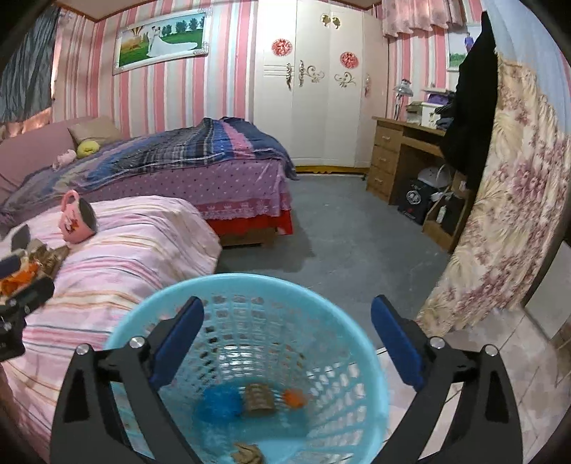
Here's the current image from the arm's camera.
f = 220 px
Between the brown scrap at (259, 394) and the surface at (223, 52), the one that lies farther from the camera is the surface at (223, 52).
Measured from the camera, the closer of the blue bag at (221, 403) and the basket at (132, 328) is the basket.
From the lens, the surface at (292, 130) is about 7.0 feet away.
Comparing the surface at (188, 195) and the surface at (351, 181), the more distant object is the surface at (351, 181).
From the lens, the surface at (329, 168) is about 8.0 feet away.
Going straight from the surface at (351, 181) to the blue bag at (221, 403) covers 7.5 feet.
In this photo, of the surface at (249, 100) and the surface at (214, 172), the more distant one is the surface at (249, 100).
